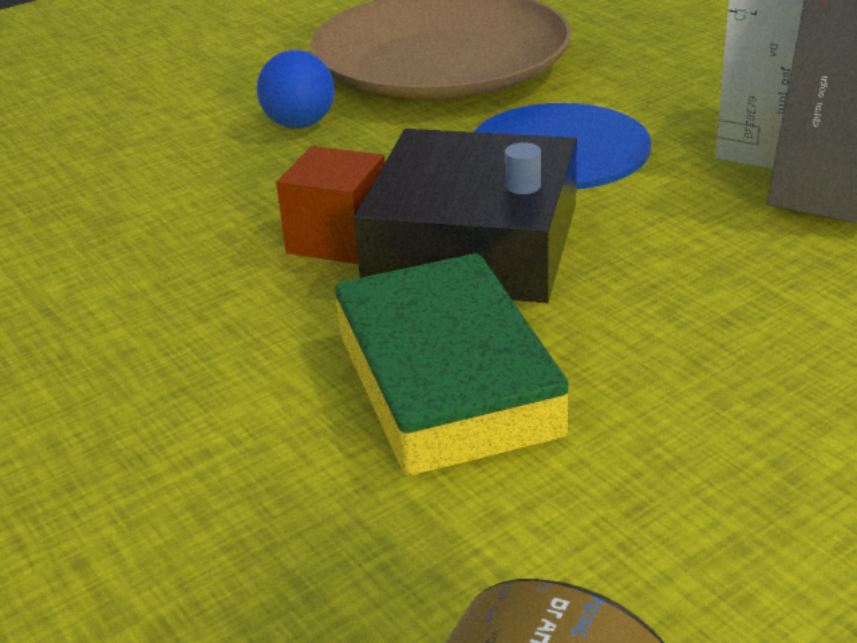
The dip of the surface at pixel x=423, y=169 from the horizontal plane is 0 degrees.
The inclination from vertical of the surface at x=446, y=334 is 90 degrees.
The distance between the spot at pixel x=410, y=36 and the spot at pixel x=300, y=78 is 14.7 centimetres.
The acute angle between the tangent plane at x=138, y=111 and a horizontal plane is 0 degrees.
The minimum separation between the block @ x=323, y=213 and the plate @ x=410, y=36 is 11.0 centimetres.
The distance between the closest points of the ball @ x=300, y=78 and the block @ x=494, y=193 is 8.6 centimetres.
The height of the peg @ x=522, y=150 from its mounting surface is 1.7 centimetres.
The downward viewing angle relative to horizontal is 34 degrees.
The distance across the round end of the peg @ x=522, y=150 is 1.6 centimetres.
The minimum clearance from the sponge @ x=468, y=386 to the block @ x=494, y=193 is 0.6 centimetres.
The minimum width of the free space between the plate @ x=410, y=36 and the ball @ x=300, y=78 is 1.0 centimetres.
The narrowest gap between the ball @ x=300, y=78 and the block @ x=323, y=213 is 8.5 centimetres.
